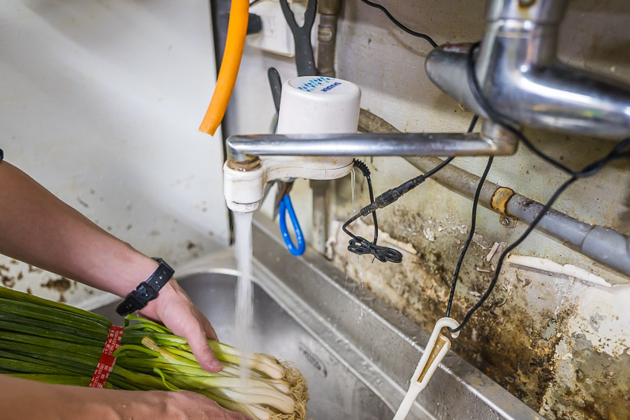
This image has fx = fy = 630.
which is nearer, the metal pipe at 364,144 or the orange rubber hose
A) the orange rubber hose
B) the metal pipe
B)
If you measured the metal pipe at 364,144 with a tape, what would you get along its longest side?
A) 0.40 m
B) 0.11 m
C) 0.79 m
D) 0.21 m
D)
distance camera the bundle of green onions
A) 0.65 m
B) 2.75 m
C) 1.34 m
A)
